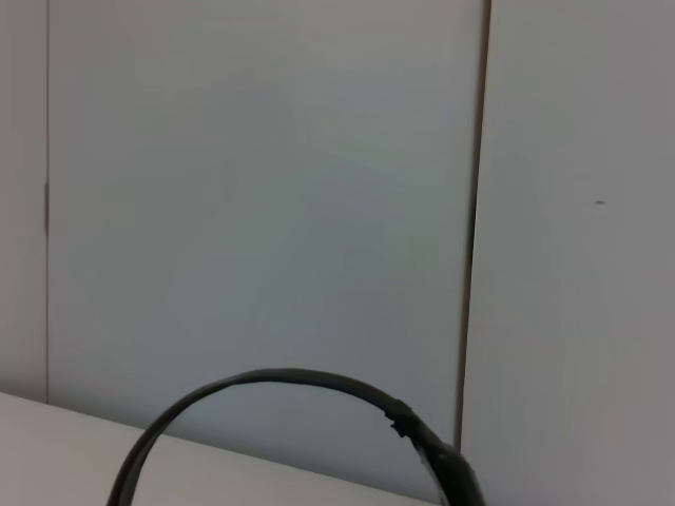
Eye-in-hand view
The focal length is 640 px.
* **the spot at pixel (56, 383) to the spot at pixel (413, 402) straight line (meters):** 0.34
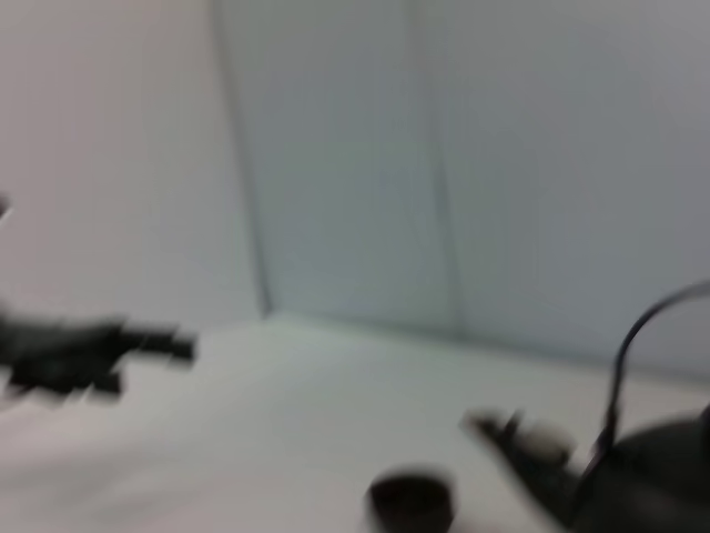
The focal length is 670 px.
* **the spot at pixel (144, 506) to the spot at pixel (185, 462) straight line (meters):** 0.06
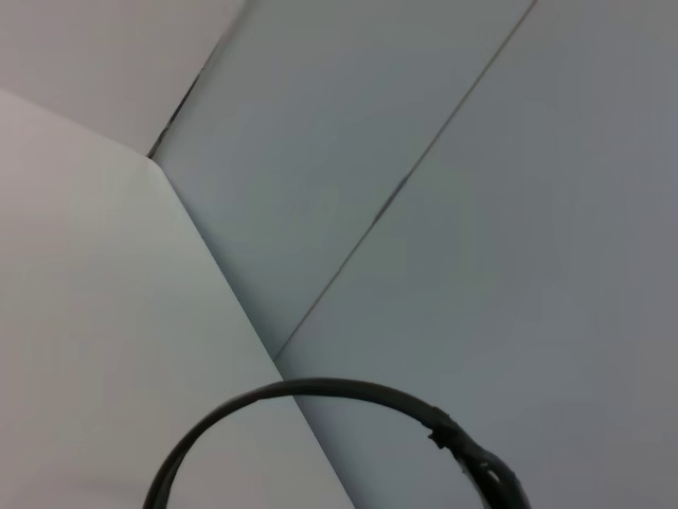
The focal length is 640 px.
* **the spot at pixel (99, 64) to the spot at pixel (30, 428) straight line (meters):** 0.52
